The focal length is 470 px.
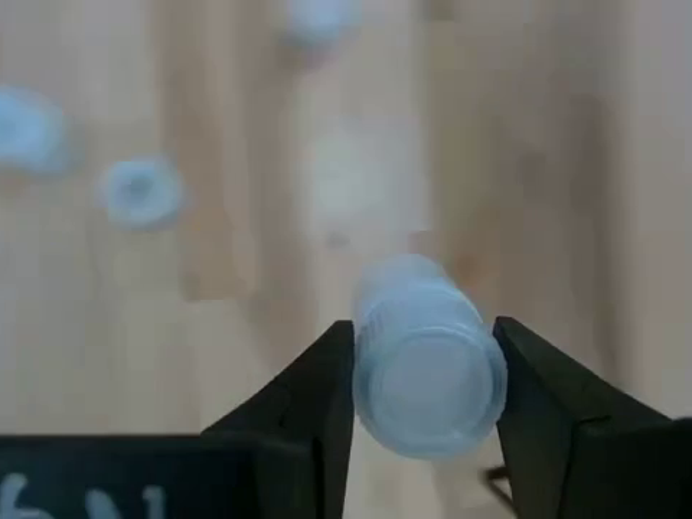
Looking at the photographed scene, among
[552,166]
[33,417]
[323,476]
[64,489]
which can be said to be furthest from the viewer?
[552,166]

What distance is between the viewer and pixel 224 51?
11.89 inches

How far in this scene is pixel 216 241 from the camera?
305mm

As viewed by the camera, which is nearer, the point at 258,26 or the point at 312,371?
the point at 312,371

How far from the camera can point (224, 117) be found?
304 mm

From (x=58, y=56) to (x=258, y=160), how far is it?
5.02 inches

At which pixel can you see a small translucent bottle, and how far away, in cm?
(430, 378), 8.9 cm

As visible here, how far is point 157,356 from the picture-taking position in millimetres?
300

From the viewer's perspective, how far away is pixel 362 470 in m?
0.33

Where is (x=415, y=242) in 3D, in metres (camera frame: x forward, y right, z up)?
(0.337, 0.051, 0.012)

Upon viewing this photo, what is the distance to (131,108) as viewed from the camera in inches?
11.46

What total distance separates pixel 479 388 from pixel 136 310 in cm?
25.9

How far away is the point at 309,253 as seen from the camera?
319mm

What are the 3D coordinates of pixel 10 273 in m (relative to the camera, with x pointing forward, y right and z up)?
(0.280, -0.195, -0.008)

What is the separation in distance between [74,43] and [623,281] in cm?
43.3

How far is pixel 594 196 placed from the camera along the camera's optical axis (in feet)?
1.22

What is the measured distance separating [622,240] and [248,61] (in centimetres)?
32.4

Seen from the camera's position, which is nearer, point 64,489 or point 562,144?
point 64,489
